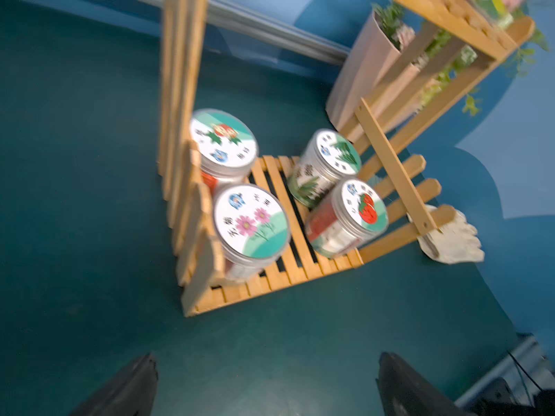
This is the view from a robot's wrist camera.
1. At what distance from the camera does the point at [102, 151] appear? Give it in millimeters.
296
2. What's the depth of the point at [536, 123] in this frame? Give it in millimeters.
523
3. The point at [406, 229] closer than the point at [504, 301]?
Yes.
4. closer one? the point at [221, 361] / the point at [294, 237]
point at [221, 361]
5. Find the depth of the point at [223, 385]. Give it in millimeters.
237
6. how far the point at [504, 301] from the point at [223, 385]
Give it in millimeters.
697
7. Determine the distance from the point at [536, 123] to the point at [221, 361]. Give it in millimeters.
734
